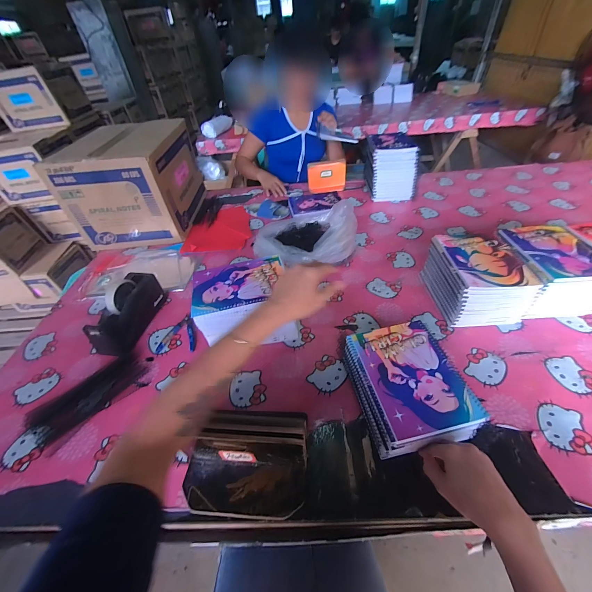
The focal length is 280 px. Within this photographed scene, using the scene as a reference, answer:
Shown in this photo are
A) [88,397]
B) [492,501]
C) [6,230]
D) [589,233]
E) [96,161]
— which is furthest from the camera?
[6,230]

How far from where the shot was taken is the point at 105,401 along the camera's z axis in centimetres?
57.5

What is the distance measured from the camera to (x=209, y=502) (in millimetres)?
426

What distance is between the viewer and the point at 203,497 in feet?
1.419

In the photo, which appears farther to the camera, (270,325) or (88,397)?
(88,397)

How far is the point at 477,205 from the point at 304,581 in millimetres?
1211

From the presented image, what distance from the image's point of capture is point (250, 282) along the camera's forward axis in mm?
585

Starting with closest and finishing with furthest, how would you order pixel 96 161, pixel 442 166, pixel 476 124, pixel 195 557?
pixel 96 161, pixel 195 557, pixel 476 124, pixel 442 166

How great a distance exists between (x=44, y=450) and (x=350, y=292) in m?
0.721

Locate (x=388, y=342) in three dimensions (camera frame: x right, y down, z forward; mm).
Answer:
(175, 87, 518)

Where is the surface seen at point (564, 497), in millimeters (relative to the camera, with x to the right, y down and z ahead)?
(398, 299, 408)

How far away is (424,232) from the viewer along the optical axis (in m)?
0.930

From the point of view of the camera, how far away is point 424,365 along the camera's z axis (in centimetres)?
47.8

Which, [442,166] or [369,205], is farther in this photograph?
[442,166]

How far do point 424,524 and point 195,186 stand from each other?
124.8 centimetres

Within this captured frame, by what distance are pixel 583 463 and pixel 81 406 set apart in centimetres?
90.5

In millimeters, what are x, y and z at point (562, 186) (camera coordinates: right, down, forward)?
(1065, -436, 1097)

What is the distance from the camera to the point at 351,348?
1.727 ft

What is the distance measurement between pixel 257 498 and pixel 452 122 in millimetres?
2551

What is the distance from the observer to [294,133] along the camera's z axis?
128.4 centimetres

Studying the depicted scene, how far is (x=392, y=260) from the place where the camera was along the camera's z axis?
2.741 feet

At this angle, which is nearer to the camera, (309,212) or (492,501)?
(492,501)

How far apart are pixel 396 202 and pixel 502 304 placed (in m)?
0.655
